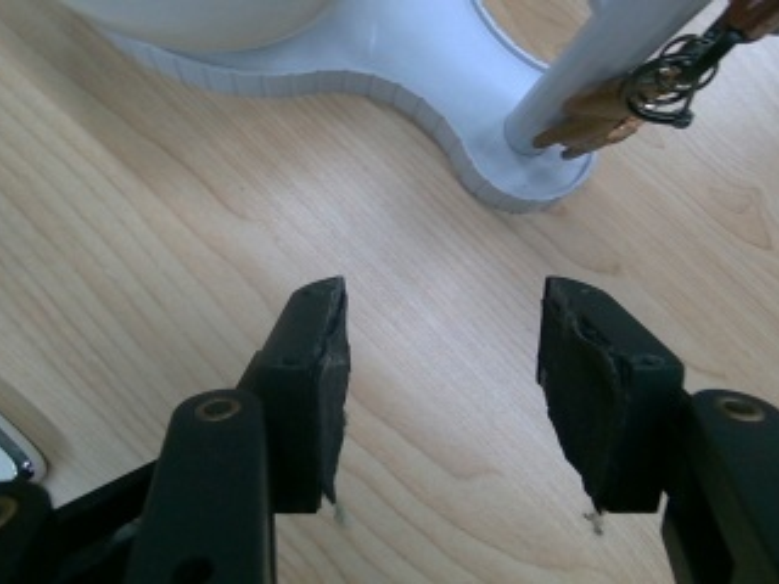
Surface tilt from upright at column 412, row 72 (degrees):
89
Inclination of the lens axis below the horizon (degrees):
79
